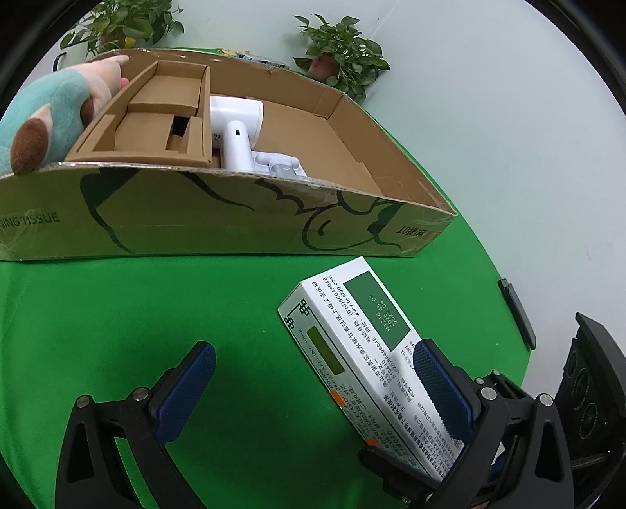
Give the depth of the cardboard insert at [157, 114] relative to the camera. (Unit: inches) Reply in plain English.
The cardboard insert at [157, 114] sits 5.8 inches from the camera.
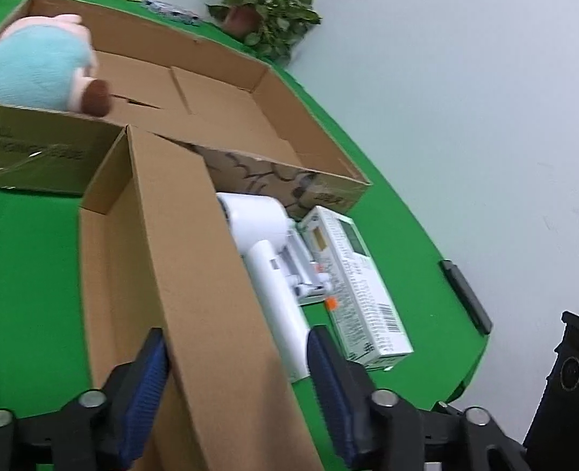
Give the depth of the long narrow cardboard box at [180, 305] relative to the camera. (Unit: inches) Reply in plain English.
The long narrow cardboard box at [180, 305] sits 4.8 inches from the camera.
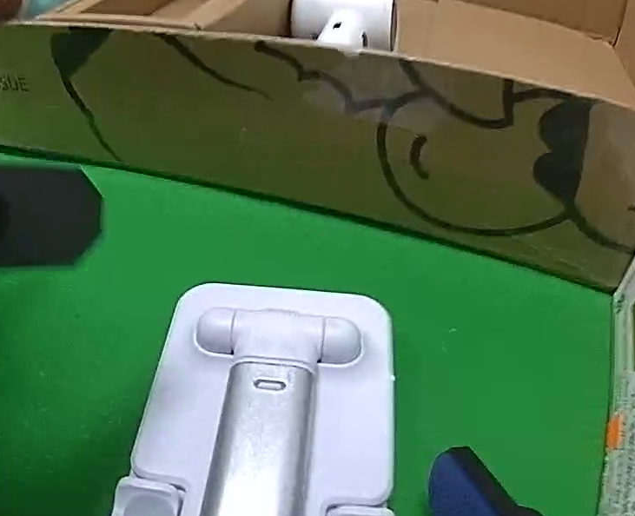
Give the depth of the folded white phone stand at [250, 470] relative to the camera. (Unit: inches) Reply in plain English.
The folded white phone stand at [250, 470] sits 4.5 inches from the camera.
